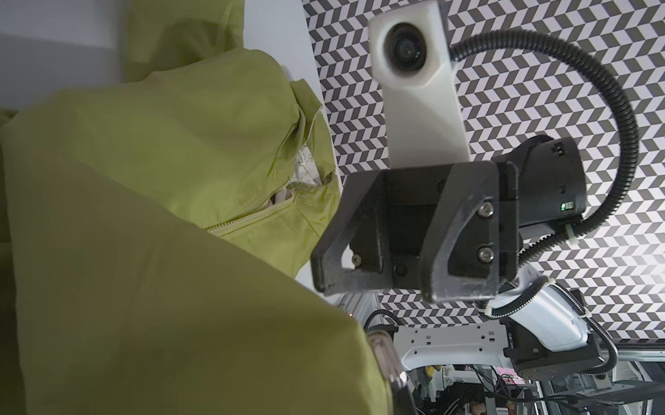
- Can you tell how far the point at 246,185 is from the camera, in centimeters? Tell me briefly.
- Seen from the camera, the point at 246,185 lies at a depth of 35.0 centimeters.
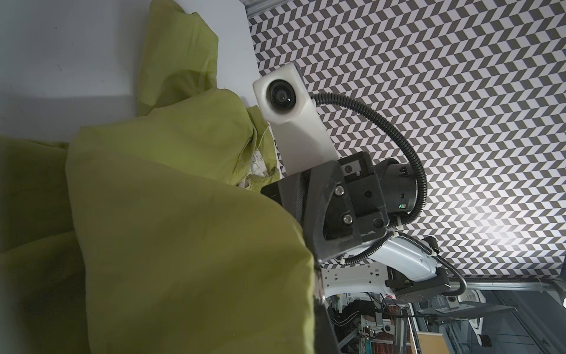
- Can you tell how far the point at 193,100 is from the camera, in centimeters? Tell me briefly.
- Seen from the camera, the point at 193,100 lies at a depth of 28.5 centimeters.
